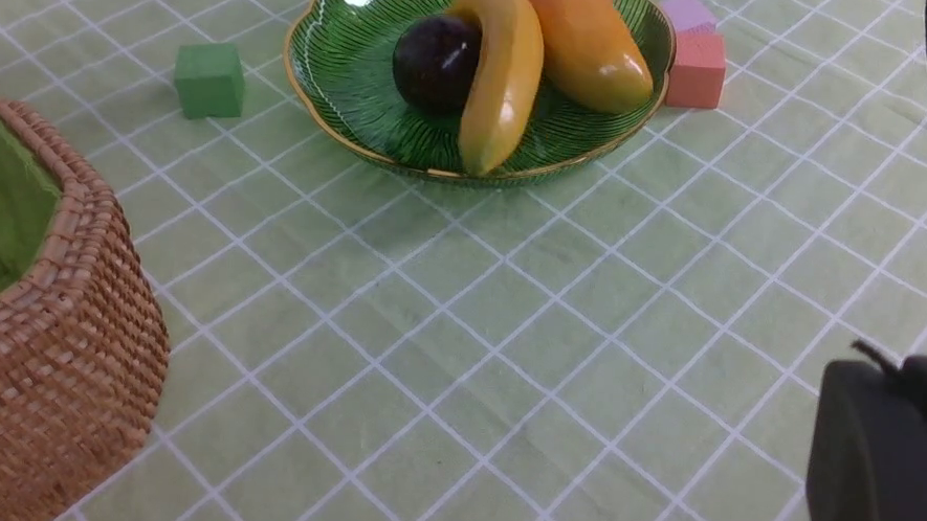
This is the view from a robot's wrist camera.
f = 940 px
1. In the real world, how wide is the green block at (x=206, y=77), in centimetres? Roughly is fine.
About 4 centimetres
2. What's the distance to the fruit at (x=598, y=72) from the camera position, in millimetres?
About 548 millimetres
